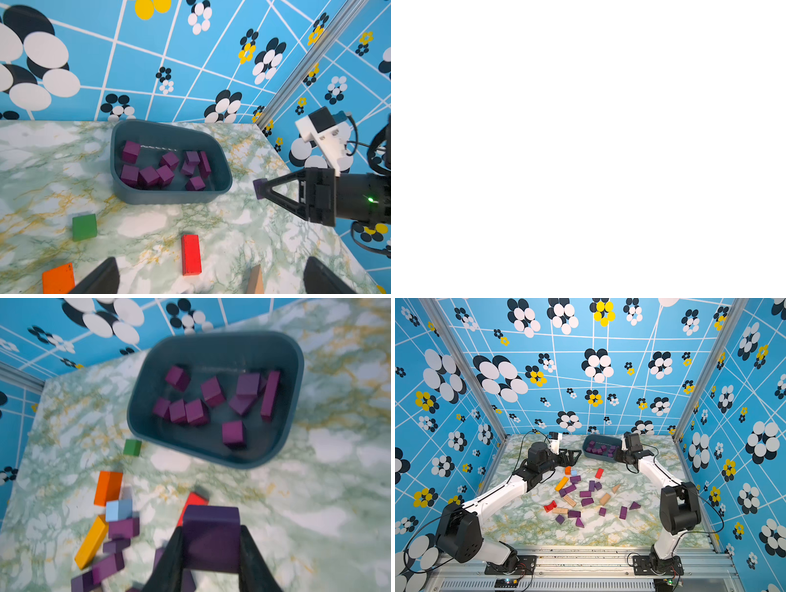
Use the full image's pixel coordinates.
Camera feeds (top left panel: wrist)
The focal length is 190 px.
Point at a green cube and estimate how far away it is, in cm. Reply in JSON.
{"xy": [84, 227], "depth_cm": 28.4}
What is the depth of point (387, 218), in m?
0.213
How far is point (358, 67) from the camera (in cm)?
59.2
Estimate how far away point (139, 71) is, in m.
0.410
